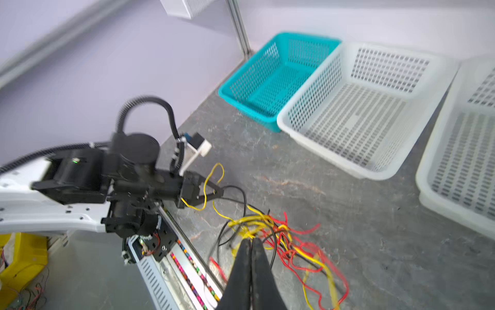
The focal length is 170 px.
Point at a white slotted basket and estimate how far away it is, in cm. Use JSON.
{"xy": [358, 113], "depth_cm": 49.4}
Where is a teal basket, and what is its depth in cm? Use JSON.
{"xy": [265, 82], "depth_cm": 69.1}
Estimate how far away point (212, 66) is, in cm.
79.4
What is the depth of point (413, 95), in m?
0.461
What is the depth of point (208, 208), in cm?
49.4
